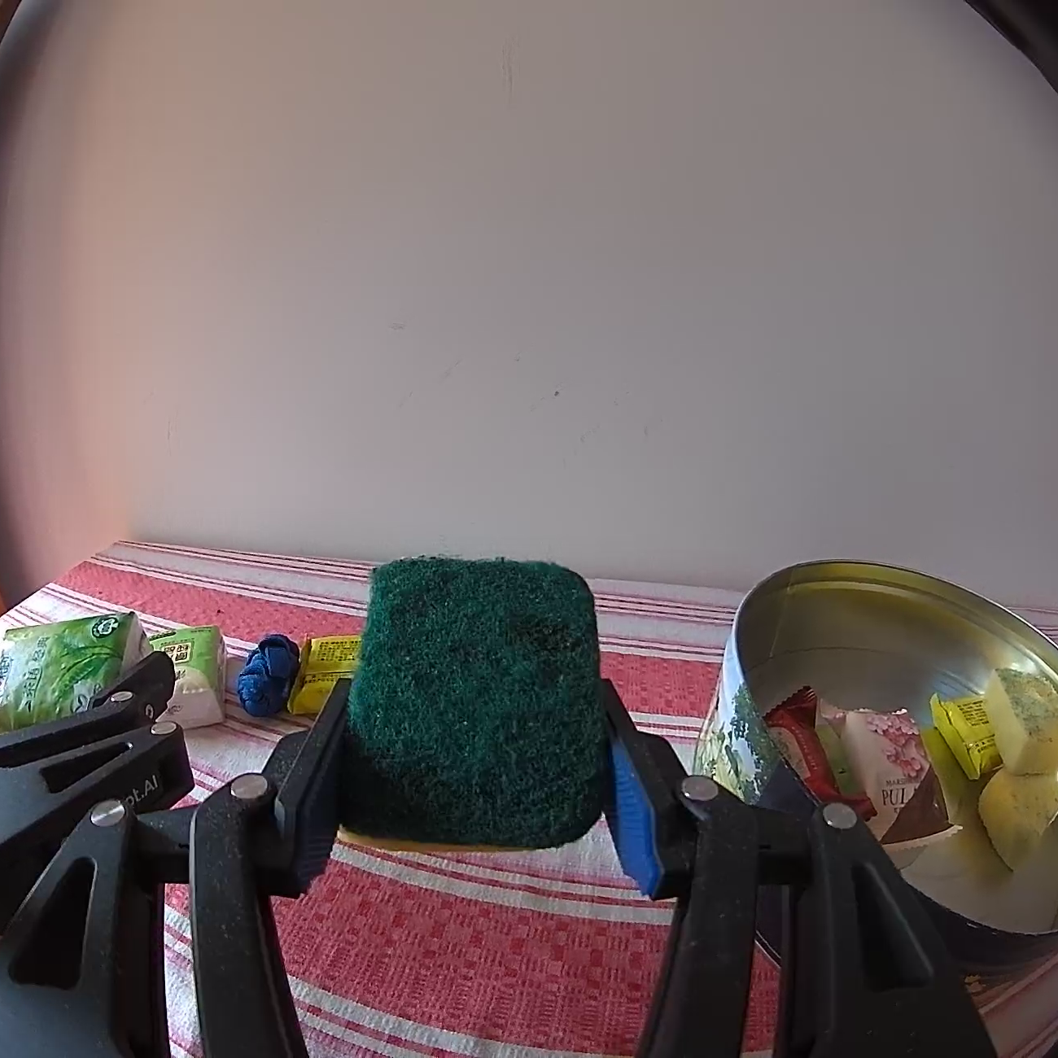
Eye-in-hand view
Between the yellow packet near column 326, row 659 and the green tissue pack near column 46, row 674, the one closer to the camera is the green tissue pack.
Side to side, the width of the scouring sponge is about 0.052 m.
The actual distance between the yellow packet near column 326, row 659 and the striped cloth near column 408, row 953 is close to 0.158 m.
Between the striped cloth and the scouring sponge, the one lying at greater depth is the striped cloth.
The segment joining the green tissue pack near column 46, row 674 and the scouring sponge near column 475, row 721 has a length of 0.154 m.
